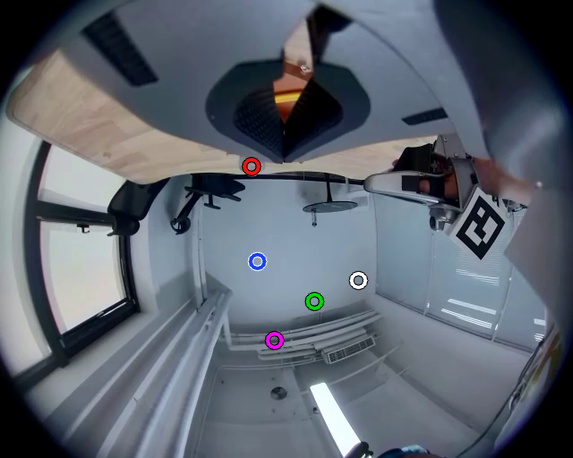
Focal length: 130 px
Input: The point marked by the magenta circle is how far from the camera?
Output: Somewhere near 5.9ft.
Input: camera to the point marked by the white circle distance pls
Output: Estimated at 7.7ft.
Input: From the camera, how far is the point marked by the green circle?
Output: Approximately 7.3ft.
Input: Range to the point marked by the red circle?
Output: Around 1.0ft.
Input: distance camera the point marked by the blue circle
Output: Looks like 6.8ft.
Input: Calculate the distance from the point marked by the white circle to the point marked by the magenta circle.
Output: Around 6.1ft.
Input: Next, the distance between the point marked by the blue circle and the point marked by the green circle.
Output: Close to 4.1ft.
